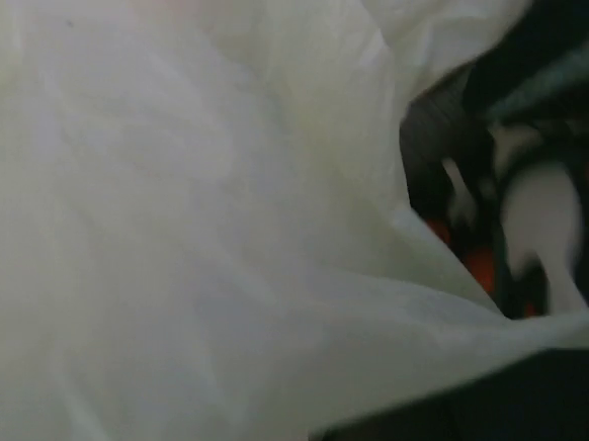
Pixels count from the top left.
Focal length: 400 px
remaining stroke from the jaw tips to the bag at (194, 223): 2.5 centimetres
end effector lateral offset to the bag at (194, 223): 2.6 centimetres left
